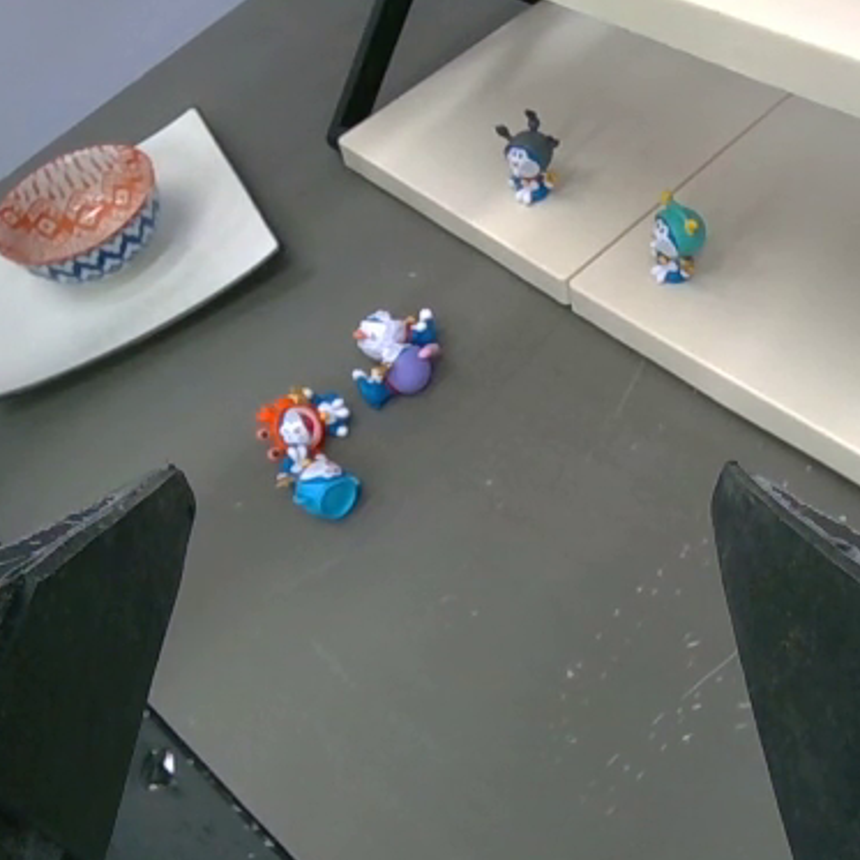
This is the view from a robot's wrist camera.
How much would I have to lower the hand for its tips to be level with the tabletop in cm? About 28.3 centimetres.
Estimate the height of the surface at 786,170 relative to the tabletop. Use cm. About 2.5 centimetres.
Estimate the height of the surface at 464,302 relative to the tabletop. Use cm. About 0.0 centimetres.
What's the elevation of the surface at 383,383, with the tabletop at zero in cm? About 1.5 centimetres.
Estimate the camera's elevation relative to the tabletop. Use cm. About 40.9 centimetres.
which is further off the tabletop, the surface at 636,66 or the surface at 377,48 The surface at 377,48.
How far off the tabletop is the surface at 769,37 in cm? About 22.8 centimetres.
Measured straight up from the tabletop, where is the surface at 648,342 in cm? About 1.7 centimetres.
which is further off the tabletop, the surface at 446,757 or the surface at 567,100 The surface at 567,100.
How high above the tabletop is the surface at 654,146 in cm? About 2.5 centimetres.
